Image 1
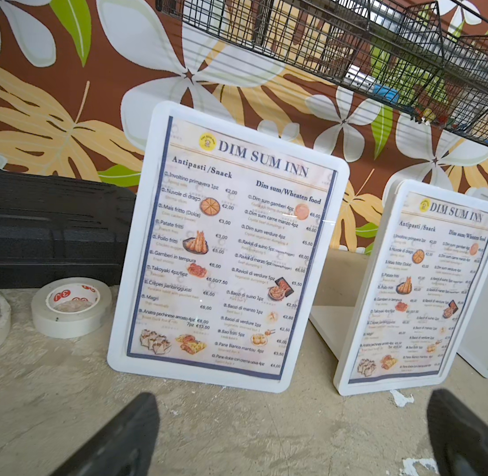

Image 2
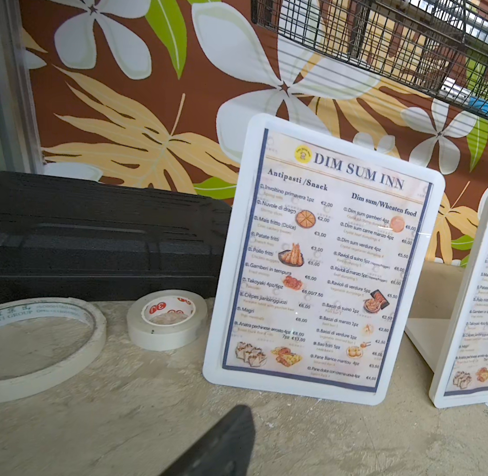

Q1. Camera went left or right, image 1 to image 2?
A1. left

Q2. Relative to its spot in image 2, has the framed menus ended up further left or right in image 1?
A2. left

